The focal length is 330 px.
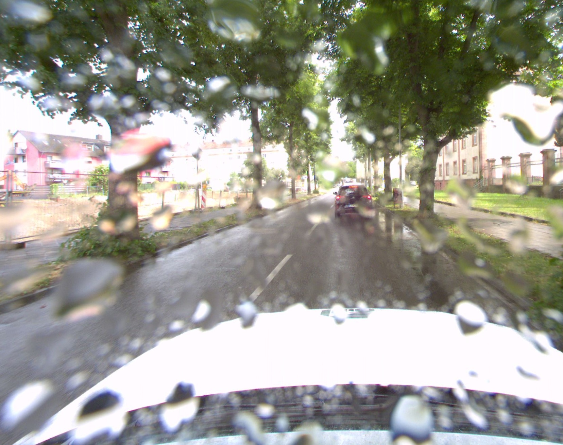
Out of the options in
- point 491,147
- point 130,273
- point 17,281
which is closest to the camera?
point 17,281

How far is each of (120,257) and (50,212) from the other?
1529 inches

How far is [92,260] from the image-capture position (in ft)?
26.1

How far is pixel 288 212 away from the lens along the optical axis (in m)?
21.1

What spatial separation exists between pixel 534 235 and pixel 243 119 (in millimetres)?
20024

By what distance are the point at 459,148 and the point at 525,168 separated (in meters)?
17.4

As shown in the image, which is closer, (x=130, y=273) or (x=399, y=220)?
(x=130, y=273)

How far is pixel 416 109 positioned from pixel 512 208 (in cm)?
708

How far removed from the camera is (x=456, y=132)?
978 centimetres

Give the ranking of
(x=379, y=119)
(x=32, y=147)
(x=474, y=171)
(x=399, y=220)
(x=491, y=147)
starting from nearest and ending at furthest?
1. (x=399, y=220)
2. (x=379, y=119)
3. (x=491, y=147)
4. (x=474, y=171)
5. (x=32, y=147)

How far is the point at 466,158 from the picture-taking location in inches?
1512

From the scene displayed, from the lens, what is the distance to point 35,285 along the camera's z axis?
6378 mm

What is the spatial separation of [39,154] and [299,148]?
195 feet

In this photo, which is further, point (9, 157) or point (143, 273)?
point (9, 157)

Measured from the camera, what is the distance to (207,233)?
1241 centimetres

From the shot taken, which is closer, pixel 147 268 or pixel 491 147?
pixel 147 268

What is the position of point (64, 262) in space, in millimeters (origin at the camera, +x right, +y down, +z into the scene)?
(-4378, 763, 7986)

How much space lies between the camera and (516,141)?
3228 centimetres

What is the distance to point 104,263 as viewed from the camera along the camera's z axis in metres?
7.86

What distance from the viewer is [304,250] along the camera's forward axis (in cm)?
810

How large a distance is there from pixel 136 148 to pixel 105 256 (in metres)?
2.52

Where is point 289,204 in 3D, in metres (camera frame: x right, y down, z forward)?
(0.85, -1.53, 28.19)

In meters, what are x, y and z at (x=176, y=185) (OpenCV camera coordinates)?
(-5.09, -1.92, 17.84)
